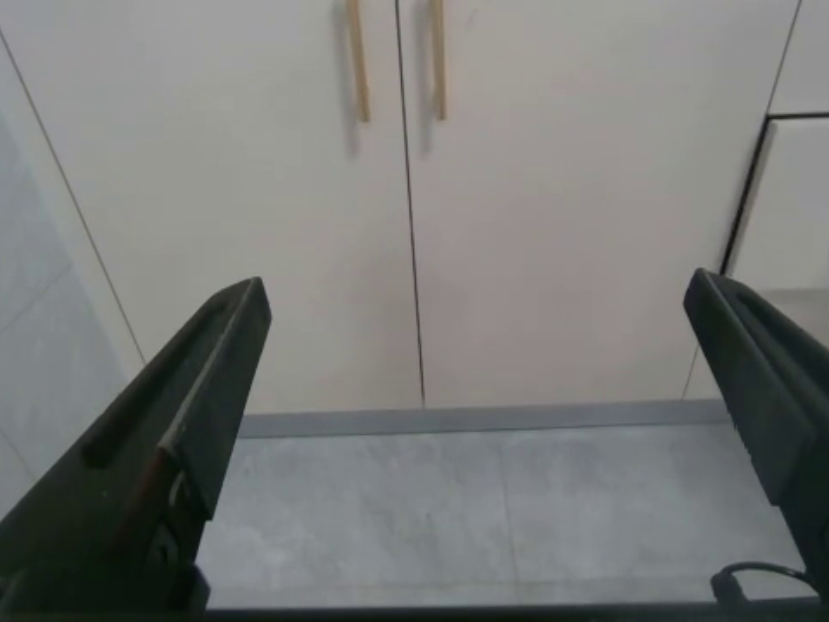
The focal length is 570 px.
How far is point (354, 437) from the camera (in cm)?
103.2
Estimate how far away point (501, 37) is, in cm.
59.6
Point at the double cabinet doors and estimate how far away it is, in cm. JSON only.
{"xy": [398, 173], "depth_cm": 68.5}
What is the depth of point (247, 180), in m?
0.680
